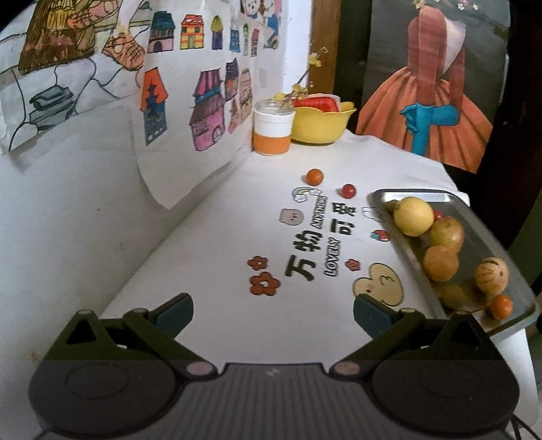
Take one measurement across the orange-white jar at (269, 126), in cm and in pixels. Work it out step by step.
Real size ≈ 8.0 cm
Endpoints: (252, 126), (292, 127)
Apparent size = √((292 − 252)² + (127 − 126)²) = 40 px
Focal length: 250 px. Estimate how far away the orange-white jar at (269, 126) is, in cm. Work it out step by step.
Distance = focal length × real size / apparent size = 250 × 8.0 / 40 = 50.0 cm
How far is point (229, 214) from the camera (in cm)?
34.3
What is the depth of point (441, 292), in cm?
24.1
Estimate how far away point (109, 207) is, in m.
0.198
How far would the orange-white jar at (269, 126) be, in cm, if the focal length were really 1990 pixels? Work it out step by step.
Distance = focal length × real size / apparent size = 1990 × 8.0 / 40 = 398.0 cm
